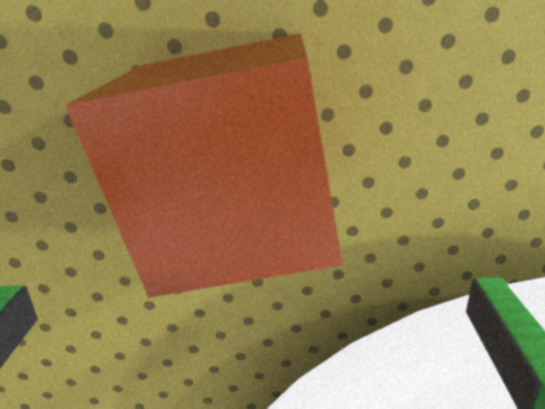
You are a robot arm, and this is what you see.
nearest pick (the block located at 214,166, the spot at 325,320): The block located at 214,166.
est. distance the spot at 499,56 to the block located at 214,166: 8.6 cm.
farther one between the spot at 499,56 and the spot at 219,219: The spot at 499,56.
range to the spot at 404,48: 11.5 cm.
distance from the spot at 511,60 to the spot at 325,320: 10.3 cm.
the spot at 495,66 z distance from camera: 11.6 cm.
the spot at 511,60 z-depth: 11.5 cm.
